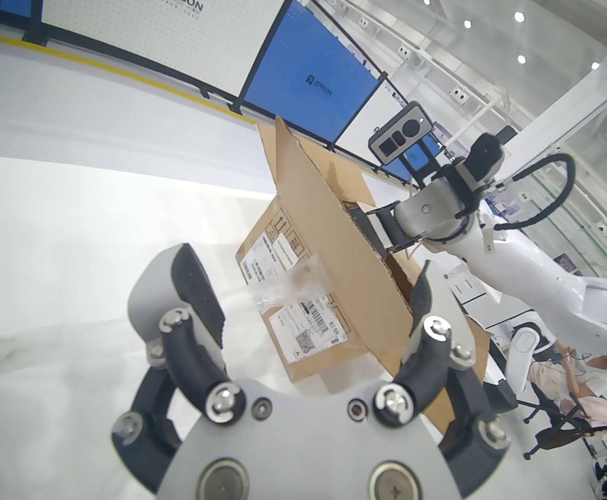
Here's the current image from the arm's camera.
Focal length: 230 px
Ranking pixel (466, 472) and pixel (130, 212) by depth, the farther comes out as pixel (130, 212).
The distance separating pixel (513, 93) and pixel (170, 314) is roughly 689 cm.
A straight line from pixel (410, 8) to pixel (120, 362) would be 747 cm long.
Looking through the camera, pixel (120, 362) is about 24 cm away.
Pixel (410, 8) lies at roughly 460 cm from the camera.
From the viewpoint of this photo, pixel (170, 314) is 7 cm away.
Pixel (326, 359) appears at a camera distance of 29 cm.
